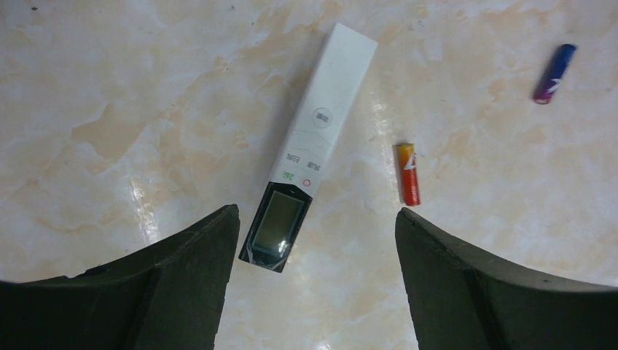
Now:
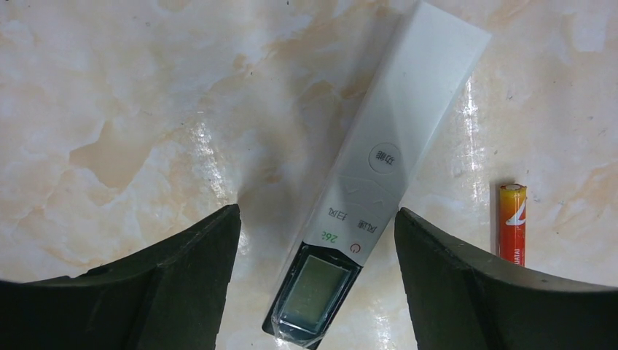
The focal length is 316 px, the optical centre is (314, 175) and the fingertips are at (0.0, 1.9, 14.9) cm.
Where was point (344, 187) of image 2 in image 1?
[297, 138]
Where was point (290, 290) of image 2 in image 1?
[261, 221]
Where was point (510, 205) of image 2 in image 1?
[405, 155]
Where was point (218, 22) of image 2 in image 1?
[204, 33]
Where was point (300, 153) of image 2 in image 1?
[262, 127]
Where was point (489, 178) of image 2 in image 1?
[391, 140]
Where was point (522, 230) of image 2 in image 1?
[415, 173]
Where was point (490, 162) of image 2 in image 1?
[390, 130]
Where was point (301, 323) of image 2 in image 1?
[269, 247]
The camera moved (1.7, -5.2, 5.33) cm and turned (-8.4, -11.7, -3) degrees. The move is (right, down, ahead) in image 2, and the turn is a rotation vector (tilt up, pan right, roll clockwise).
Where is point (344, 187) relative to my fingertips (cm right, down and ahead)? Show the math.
Same point in image 1: (297, 138)
Lens distortion: small
Without the rotation = (297, 138) rotated by (8.4, 11.7, 3) degrees = (366, 90)
Parallax in y = 90 − 187 = -97 px
Pixels from centre = 90 − 175 = -85 px
Depth = (focal length × move down − pixels from centre × move ahead) / parallax = (316 × (-5.2) − (-85) × 5.33) / (-97) = (-1643.2 − (-453.05)) / (-97) = -1190.15 / (-97) = 12.3 cm
Right of the camera = (x − centre x) × depth / focal length = (344 − 314) × 12.3 / 316 = 1.2 cm
Down from the camera = (y − centre y) × depth / focal length = (187 − 175) × 12.3 / 316 = 0.5 cm
From the fingertips = (right, down, depth) − fingertips = (1.2, 0.5, 12.3) − (0.0, 1.9, 14.9) = (1.2, -1.4, -2.6) cm
Between the fingers? no
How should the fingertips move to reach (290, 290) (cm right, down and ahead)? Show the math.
Same point in image 1: (261, 221)
Lens distortion: small
Without the rotation = (261, 221) rotated by (8.4, 11.7, 3) degrees = (325, 173)
Parallax in y = 173 − 290 = -117 px
Pixels from centre = 173 − 175 = -2 px
Depth = (focal length × move down − pixels from centre × move ahead) / parallax = (316 × (-5.2) − (-2) × 5.33) / (-117) = (-1643.2 − (-10.66)) / (-117) = -1632.54 / (-117) = 14.0 cm
Right of the camera = (x − centre x) × depth / focal length = (290 − 314) × 14.0 / 316 = -1.1 cm
Down from the camera = (y − centre y) × depth / focal length = (290 − 175) × 14.0 / 316 = 5.1 cm
From the fingertips = (right, down, depth) − fingertips = (-1.1, 5.1, 14.0) − (0.0, 1.9, 14.9) = (-1.1, 3.2, -0.9) cm
Between the fingers? maybe
